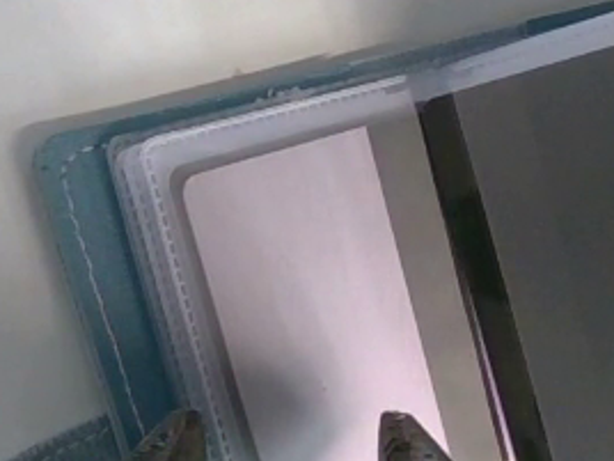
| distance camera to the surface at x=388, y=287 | 0.164 m. |
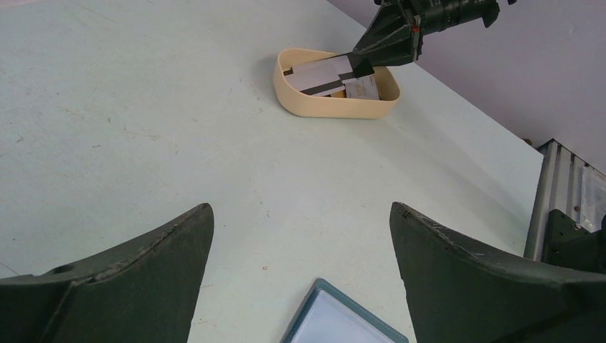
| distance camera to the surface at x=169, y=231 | 0.104 m. |
